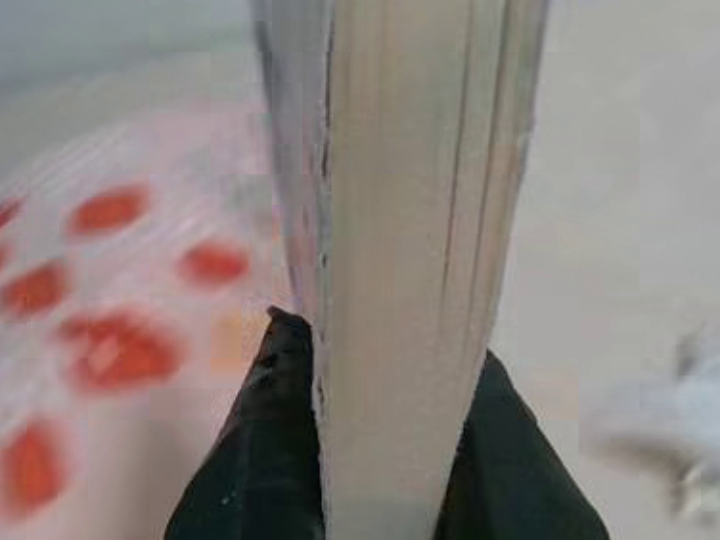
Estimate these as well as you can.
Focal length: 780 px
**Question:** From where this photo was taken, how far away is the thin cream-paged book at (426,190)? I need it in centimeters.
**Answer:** 6.0

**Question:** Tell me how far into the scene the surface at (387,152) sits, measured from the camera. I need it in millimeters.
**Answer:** 59

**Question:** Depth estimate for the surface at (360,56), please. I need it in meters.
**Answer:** 0.057

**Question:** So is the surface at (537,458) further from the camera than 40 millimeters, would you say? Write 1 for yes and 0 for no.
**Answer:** 1

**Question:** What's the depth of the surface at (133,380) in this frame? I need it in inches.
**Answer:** 15.9

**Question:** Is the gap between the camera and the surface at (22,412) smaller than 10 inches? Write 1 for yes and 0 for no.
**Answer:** 0

